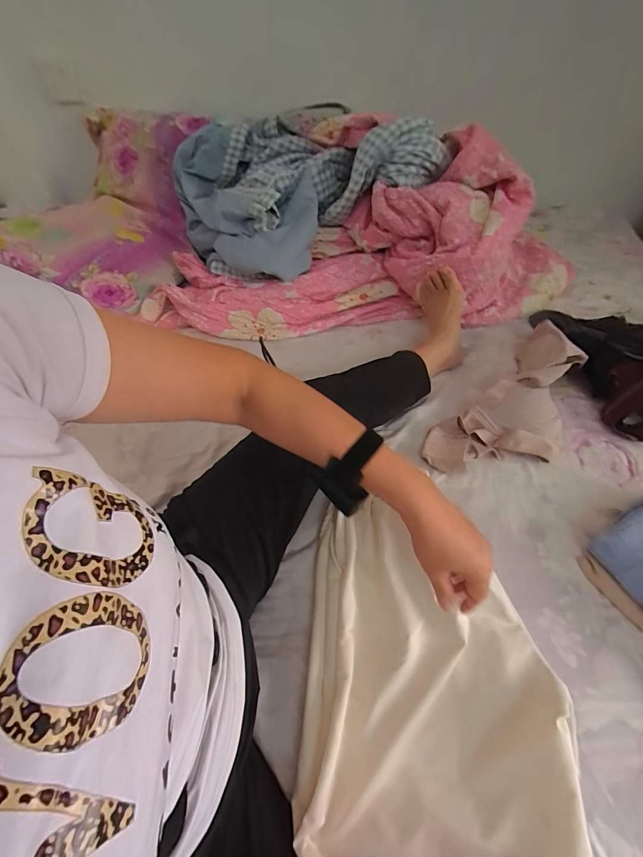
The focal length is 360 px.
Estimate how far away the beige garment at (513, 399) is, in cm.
64.7
